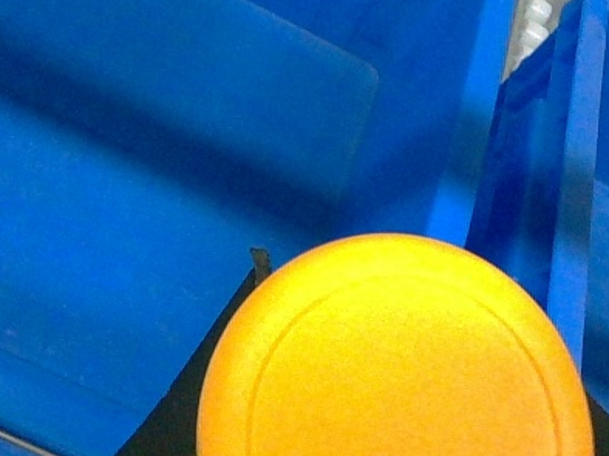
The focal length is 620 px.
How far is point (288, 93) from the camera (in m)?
0.426
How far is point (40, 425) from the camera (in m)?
0.163
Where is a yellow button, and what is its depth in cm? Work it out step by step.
Pixel: (396, 373)
Endpoints: (207, 369), (575, 369)
Apparent size = 575 - 207 = 368 px
Physical size ≈ 3.8 cm
Distance = focal length · physical size / apparent size = 620 · 3.8 / 368 = 6.4 cm
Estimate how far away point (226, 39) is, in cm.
43.2
